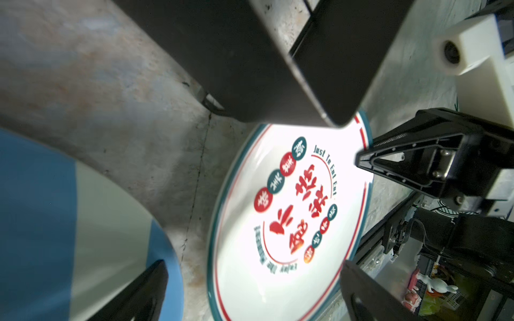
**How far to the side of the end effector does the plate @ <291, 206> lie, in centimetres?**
Right 3.3 centimeters.

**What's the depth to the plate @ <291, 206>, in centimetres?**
15.4 centimeters.

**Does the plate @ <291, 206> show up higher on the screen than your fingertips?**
Yes.

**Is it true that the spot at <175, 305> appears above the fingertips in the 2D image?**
No.

